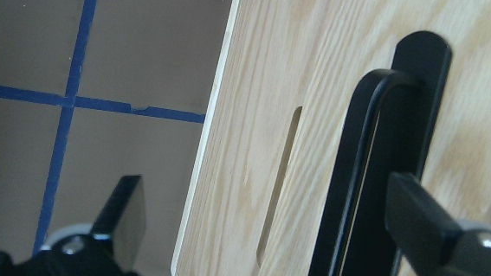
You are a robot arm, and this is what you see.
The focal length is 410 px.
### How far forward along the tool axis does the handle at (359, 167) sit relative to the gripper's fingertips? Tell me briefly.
About 0.014 m, forward only.

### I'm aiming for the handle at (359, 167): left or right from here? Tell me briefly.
Right, as far as I can tell.

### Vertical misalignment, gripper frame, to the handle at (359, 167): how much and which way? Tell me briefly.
Should be 0.002 m up.

